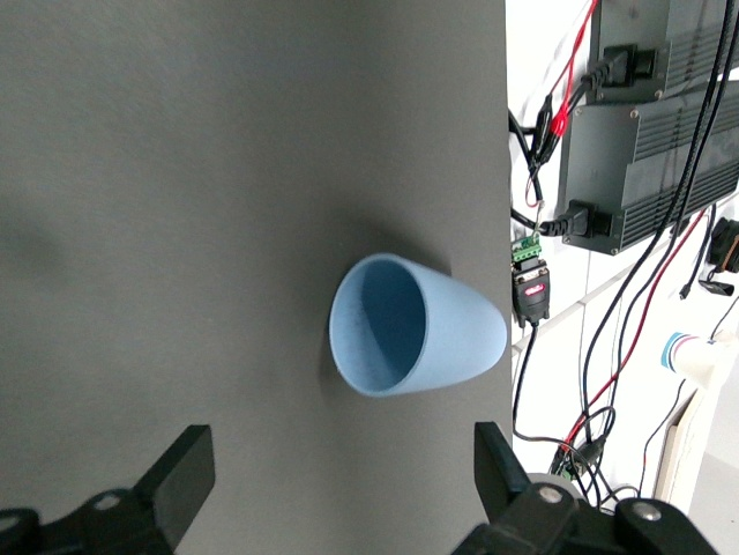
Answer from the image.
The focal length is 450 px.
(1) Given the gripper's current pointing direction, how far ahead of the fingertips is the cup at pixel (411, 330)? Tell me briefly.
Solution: Roughly 15.6 centimetres.
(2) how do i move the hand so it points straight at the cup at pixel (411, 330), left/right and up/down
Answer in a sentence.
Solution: Adjust 3.7 centimetres right and 1.5 centimetres up.
